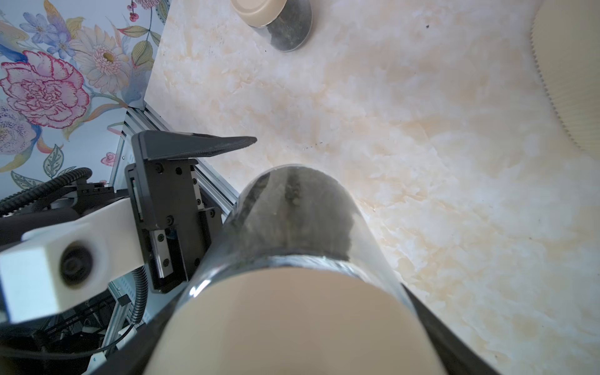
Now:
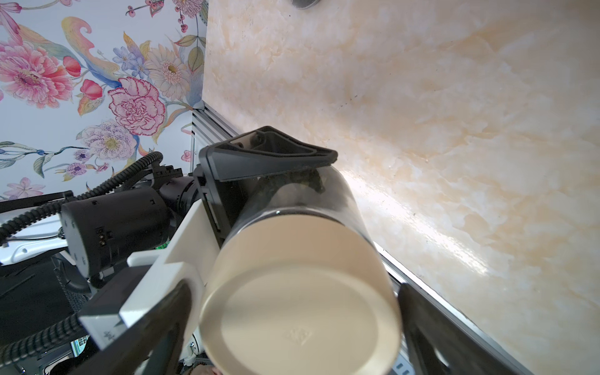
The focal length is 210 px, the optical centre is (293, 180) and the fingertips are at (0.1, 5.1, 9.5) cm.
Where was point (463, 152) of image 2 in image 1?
[401, 207]
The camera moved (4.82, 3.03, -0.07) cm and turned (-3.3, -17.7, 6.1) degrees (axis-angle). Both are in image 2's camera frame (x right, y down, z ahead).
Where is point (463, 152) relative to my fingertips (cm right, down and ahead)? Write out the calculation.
In image 1: (401, 207)
Lens distortion: small
Without the rotation = (401, 207) rotated by (3.3, 17.7, -6.1) degrees = (504, 181)
Disparity in x = 504 - 463 = 41 px
Pixels from centre = 504 - 293 = 211 px
Depth = (focal length · move right - pixels from centre · move ahead) / disparity = (210 · 4.82 - 211 · (-0.07)) / 41 = (1012.2 - (-14.77)) / 41 = 1026.97 / 41 = 25.0 cm
Right of the camera ≈ 20.4 cm
Down from the camera ≈ -3.0 cm
From the fingertips = (right, down, depth) - fingertips = (20.4, -3.0, 25.0) - (0.1, 5.1, 9.5) = (20.3, -8.1, 15.5) cm
Between the fingers? no
